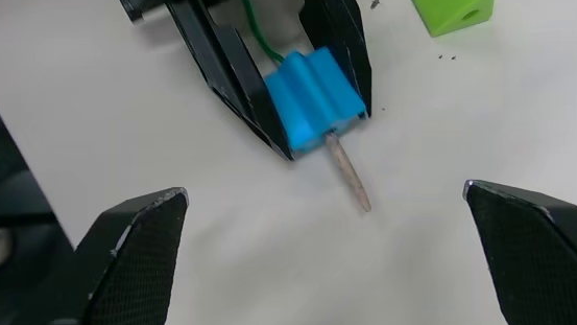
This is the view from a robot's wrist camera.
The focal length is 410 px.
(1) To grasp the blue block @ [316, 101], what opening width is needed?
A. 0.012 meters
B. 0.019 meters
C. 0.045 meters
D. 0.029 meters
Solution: D.
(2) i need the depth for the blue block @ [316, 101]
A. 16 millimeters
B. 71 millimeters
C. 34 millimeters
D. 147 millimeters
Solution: D.
